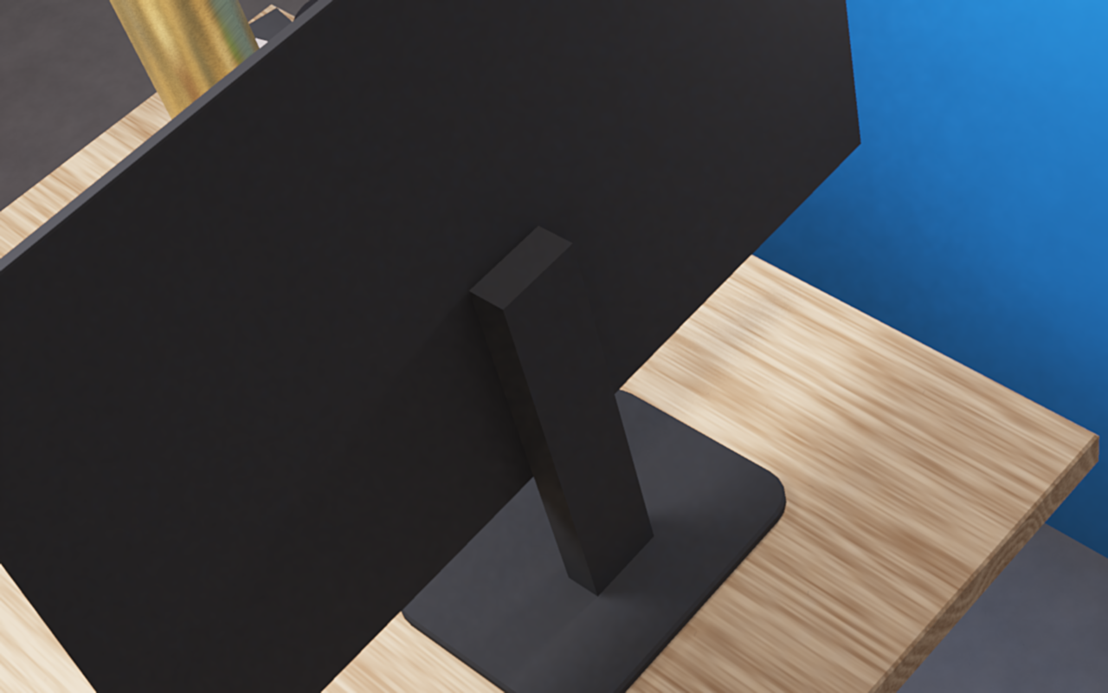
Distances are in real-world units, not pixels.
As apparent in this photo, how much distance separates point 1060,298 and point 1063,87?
25.7cm

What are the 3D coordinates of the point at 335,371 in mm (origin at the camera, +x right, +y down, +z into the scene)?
(-108, 12, 923)

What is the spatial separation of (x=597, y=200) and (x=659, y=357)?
280 millimetres

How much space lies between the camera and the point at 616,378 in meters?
1.12

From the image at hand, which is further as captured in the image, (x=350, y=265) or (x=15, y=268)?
(x=350, y=265)

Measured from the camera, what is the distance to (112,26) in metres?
2.91

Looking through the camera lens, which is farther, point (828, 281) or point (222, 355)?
point (828, 281)

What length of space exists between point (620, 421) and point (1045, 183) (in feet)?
2.18

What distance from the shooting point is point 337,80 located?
840mm

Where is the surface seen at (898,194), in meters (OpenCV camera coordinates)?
(0.327, -0.145, 1.771)

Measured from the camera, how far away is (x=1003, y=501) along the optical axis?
1.16 metres

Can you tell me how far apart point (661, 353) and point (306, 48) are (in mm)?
526

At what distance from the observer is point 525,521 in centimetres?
120.9

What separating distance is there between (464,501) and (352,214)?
23.1cm

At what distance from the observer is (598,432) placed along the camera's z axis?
108.0 cm

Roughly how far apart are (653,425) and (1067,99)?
0.51 meters

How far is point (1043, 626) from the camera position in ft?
6.23

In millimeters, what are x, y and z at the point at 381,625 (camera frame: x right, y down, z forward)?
(-97, 157, 1045)

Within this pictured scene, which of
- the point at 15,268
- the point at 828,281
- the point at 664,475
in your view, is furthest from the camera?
the point at 828,281

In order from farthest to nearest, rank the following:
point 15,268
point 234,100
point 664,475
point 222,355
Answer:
point 664,475
point 222,355
point 234,100
point 15,268

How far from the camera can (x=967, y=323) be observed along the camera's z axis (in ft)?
6.01

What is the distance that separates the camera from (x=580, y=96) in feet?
3.21

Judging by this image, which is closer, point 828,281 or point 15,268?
point 15,268
